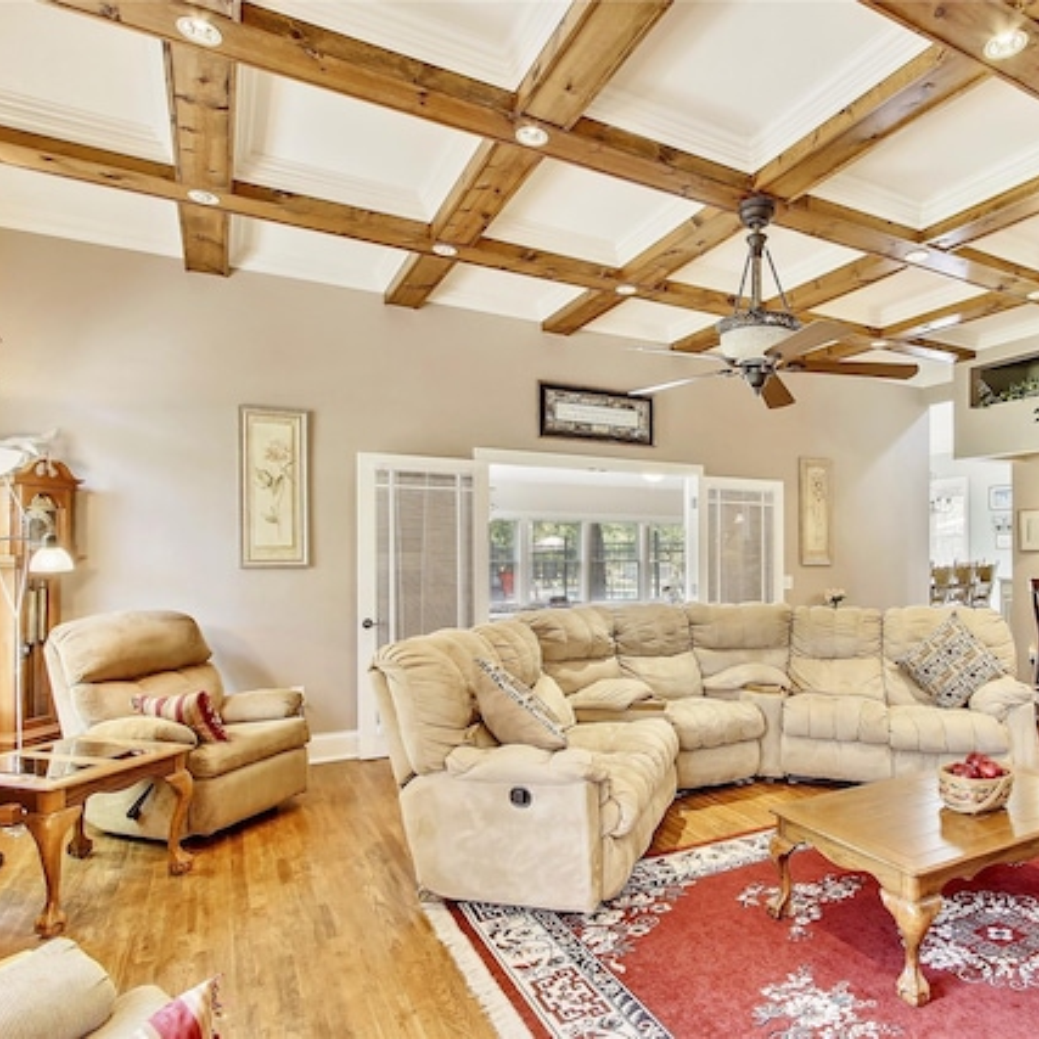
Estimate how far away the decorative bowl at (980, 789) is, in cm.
267.2
